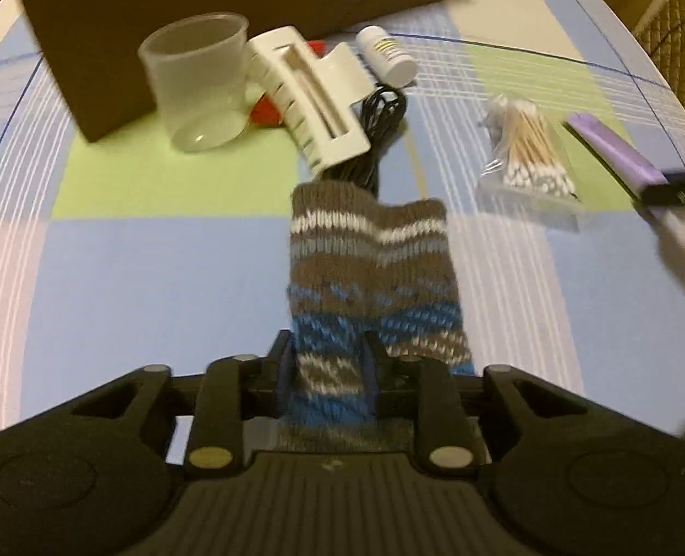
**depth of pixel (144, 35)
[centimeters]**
Approximately 17.6 cm.

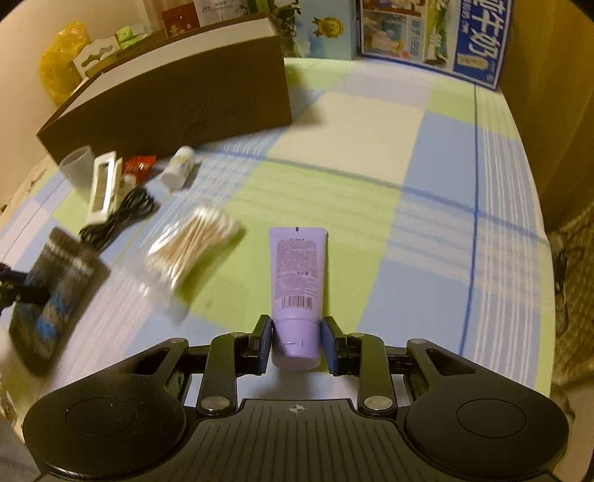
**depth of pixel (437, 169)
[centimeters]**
Approximately 24.9 cm.

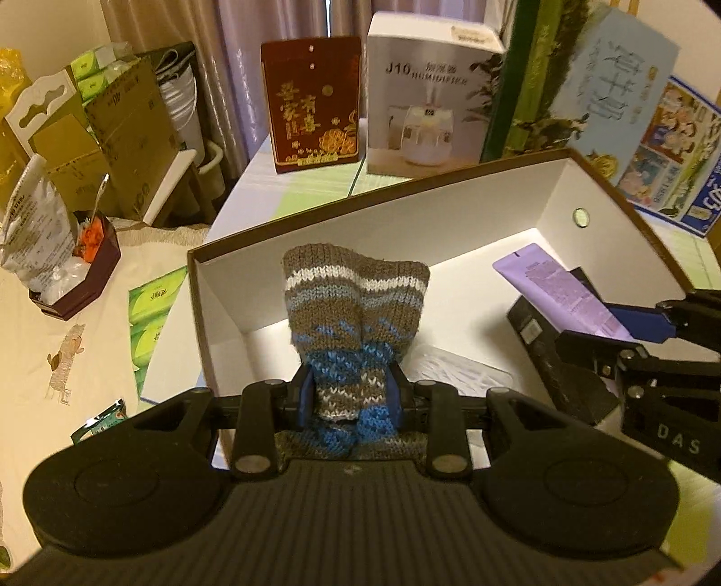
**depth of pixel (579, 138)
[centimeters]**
Approximately 29.0 cm.

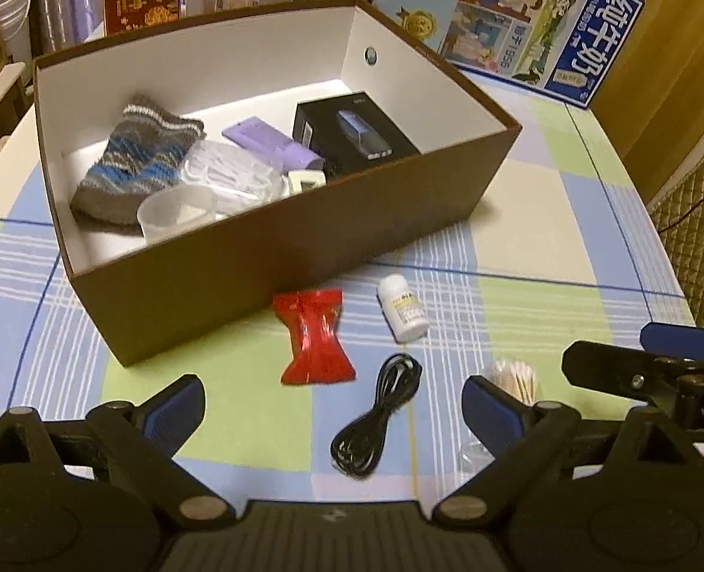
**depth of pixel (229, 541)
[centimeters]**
Approximately 5.3 cm.

